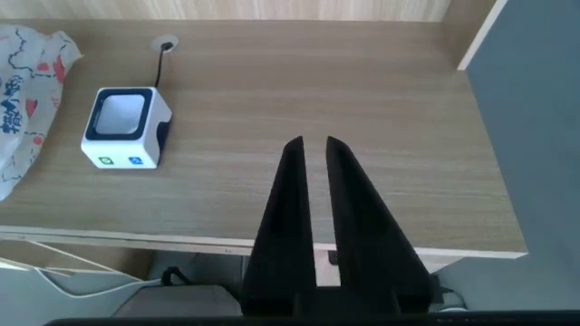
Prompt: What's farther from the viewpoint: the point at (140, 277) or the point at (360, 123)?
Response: the point at (140, 277)

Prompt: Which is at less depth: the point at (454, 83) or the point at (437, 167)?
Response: the point at (437, 167)

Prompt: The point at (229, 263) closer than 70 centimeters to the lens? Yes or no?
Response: no

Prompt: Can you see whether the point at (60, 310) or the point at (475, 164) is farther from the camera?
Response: the point at (60, 310)

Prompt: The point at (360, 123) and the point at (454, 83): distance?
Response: 20.1 centimeters

